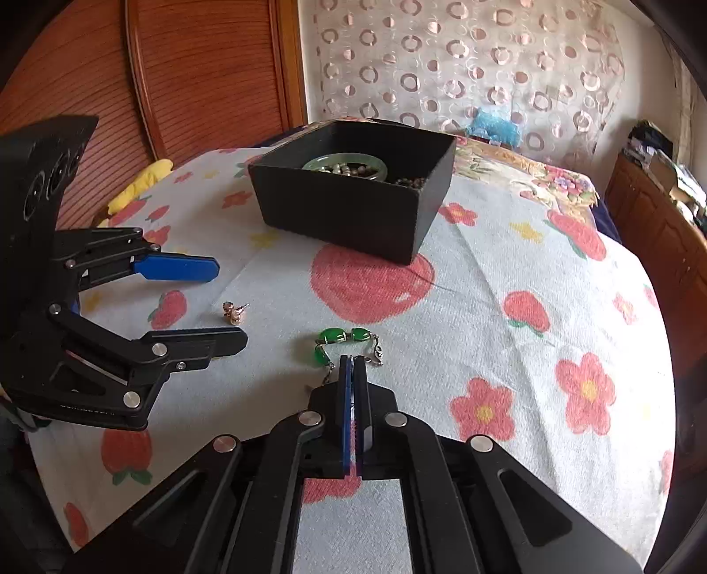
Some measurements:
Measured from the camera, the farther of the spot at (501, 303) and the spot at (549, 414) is the spot at (501, 303).
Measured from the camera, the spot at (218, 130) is 83.6 cm away.
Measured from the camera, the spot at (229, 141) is 90.9 cm away.
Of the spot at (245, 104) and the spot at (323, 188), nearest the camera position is the spot at (323, 188).
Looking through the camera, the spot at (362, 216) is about 16.1 cm away.
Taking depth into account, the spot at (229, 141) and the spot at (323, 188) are 106.8 cm apart.
